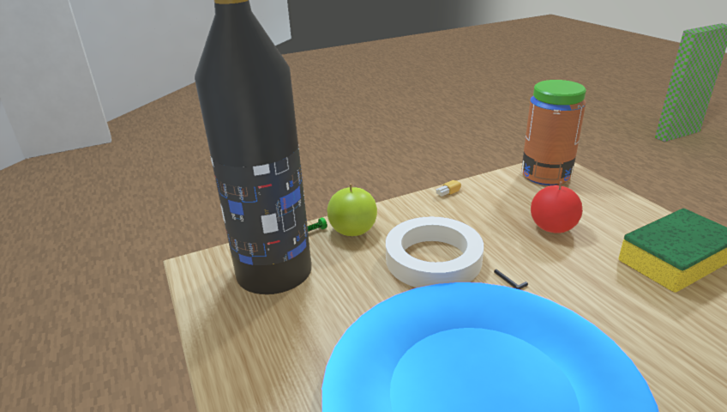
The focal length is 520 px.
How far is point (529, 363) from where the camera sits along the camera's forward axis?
465mm

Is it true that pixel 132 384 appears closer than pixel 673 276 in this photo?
No

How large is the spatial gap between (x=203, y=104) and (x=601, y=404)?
0.425 metres

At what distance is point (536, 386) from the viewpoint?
443 millimetres

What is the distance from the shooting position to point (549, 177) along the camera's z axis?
29.05 inches

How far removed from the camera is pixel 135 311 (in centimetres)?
187.6

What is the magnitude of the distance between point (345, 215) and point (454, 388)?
0.251m

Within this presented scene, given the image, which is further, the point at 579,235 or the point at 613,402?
the point at 579,235

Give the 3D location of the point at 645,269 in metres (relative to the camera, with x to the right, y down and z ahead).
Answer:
(0.307, 0.069, 0.565)

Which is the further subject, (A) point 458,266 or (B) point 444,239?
(B) point 444,239

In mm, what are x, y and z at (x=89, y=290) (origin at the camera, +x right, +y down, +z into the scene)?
(-1051, 324, 1988)

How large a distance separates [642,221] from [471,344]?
32.9 centimetres

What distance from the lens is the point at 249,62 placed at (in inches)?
17.68

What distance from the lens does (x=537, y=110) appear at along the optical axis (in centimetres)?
70.7

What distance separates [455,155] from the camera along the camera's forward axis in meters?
2.889

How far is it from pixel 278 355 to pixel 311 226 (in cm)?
20.8

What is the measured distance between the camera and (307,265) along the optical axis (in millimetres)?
583
